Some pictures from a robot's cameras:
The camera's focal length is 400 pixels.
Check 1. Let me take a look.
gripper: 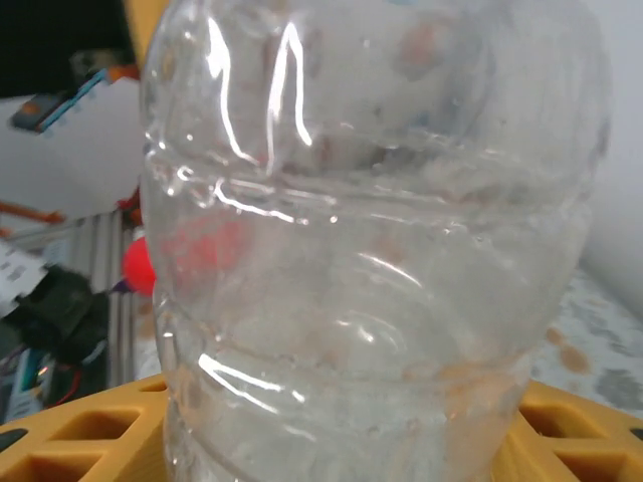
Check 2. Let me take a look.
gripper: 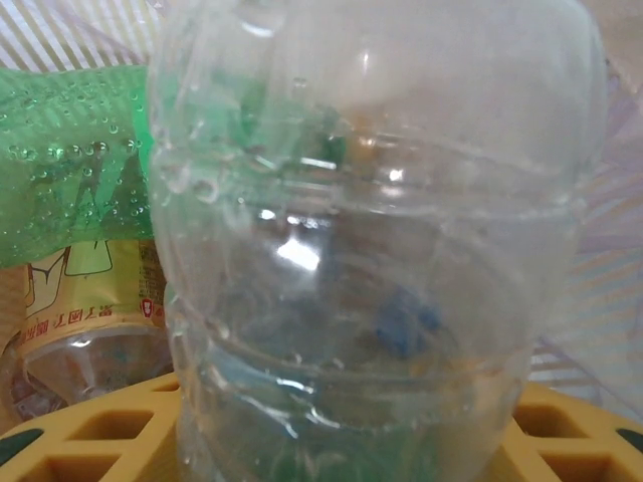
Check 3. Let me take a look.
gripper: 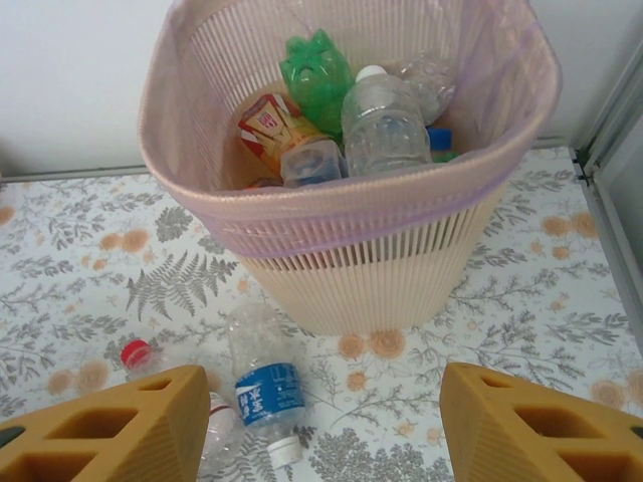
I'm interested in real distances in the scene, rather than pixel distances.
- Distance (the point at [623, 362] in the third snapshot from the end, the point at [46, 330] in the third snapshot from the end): 74.3 cm.
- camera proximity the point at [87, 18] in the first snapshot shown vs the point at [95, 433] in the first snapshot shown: The point at [95, 433] in the first snapshot shown.
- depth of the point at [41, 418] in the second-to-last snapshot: 6.7 cm.
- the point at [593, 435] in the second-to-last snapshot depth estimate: 6.1 cm.
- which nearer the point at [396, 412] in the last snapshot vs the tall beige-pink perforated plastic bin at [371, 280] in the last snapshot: The tall beige-pink perforated plastic bin at [371, 280] in the last snapshot.
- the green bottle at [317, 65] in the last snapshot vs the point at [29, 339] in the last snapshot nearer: The green bottle at [317, 65] in the last snapshot.
